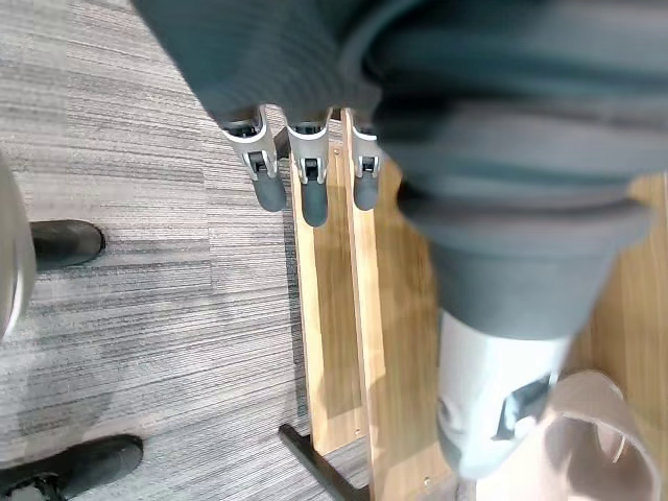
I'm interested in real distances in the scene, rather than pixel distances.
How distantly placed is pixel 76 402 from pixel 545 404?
23.26 inches

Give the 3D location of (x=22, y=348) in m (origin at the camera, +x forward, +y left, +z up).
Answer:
(0.414, 0.428, -0.119)

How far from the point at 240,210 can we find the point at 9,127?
0.314m

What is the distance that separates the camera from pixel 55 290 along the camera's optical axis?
17.06 inches

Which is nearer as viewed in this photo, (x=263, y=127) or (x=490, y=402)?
(x=490, y=402)

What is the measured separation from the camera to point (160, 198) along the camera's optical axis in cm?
50.2

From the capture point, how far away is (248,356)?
576 mm

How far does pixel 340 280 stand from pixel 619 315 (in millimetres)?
377

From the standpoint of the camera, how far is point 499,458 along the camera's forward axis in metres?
0.074

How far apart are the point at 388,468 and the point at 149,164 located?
0.555 m

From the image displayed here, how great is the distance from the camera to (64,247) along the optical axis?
408 millimetres

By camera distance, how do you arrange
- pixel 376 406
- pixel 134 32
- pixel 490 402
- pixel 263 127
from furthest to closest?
pixel 134 32 → pixel 376 406 → pixel 263 127 → pixel 490 402

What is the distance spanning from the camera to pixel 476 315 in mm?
63

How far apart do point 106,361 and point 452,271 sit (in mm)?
565

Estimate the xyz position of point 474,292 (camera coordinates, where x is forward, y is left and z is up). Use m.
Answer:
(0.061, -0.025, -0.007)

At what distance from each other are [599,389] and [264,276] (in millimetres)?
499

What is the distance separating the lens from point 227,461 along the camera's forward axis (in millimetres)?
551

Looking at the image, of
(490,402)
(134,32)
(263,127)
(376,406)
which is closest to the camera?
(490,402)

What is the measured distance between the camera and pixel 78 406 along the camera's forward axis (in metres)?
0.445

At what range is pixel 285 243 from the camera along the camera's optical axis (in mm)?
619

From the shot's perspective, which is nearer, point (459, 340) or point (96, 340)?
point (459, 340)

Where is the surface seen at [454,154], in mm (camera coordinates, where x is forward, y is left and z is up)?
(50, -18, 17)

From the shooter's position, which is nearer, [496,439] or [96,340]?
[496,439]
